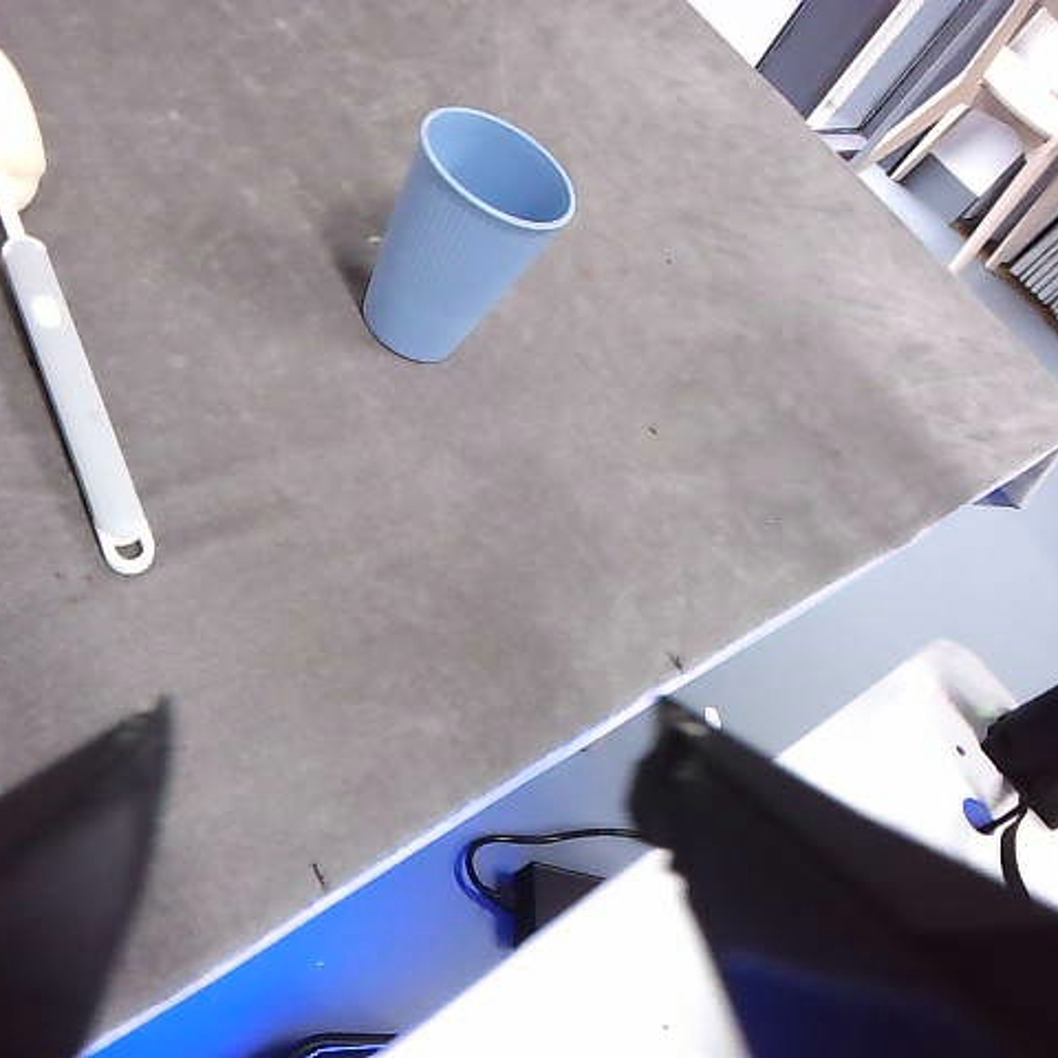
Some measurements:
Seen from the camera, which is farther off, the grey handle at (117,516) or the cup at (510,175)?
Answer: the cup
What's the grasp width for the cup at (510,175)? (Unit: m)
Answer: 0.072 m
